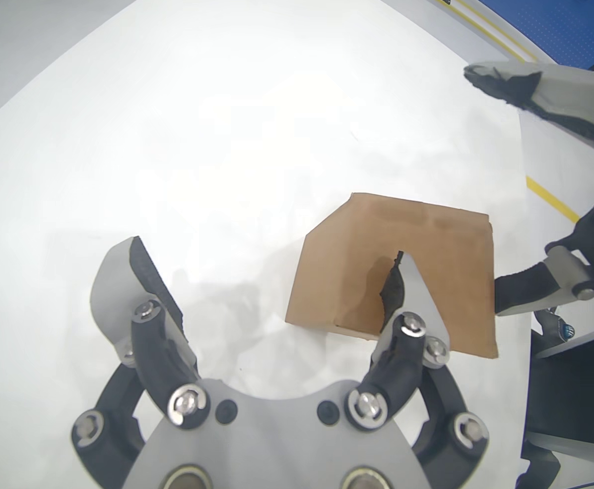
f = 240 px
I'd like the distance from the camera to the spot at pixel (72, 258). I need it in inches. Roughly 6.0 inches from the viewpoint.
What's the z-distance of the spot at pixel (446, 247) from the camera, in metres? Depth: 0.146 metres.
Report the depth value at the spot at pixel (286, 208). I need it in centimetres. The depth is 22.3 centimetres.
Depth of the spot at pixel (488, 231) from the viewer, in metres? Roughly 0.152 metres.
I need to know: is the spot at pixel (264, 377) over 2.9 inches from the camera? Yes
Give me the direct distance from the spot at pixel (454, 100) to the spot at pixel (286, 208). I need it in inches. Roughly 14.5 inches.
